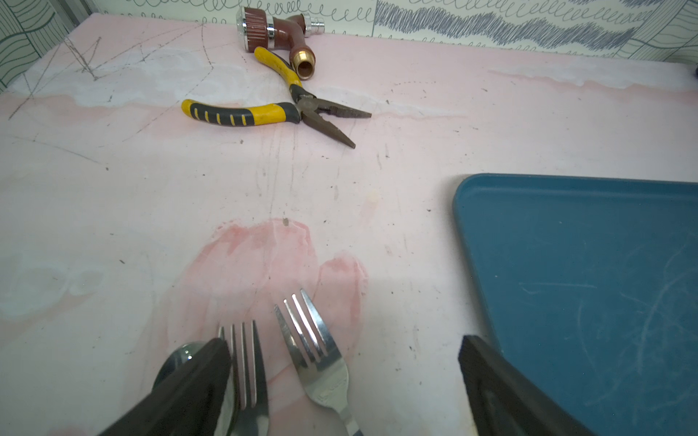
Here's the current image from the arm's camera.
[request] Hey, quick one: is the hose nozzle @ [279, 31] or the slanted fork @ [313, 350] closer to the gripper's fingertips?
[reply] slanted fork
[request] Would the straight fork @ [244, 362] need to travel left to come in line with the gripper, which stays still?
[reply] No
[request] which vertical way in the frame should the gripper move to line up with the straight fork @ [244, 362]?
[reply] down
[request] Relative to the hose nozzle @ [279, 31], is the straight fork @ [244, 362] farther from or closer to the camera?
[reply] closer
